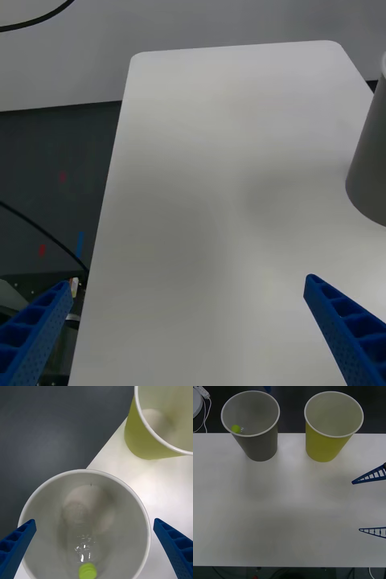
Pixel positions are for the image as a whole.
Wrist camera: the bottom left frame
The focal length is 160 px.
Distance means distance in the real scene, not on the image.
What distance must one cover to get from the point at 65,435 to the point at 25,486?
0.20m

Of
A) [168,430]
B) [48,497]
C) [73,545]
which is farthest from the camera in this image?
[168,430]

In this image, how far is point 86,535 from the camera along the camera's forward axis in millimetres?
411

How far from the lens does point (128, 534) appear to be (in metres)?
0.31

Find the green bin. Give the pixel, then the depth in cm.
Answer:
(144, 445), 32.6 cm

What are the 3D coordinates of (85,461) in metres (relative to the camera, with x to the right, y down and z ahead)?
(-0.035, -0.063, 0.477)

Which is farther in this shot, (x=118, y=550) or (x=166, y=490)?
(x=166, y=490)

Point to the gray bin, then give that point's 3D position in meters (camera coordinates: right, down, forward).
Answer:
[122,538], at (0.054, 0.117, 0.331)

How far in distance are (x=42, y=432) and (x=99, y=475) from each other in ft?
1.04

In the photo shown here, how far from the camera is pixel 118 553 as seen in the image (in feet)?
1.05

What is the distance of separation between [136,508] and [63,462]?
0.953 feet

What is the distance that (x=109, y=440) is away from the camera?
0.47m

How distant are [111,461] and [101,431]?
0.324ft

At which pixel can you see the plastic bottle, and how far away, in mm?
[83, 545], 399 mm

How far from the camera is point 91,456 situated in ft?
1.57

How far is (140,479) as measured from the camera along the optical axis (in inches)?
18.77

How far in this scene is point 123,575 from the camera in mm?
263

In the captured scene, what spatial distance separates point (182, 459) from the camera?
1.576ft

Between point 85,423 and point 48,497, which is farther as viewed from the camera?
point 85,423

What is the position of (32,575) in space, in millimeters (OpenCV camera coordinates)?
(-96, 137, 235)
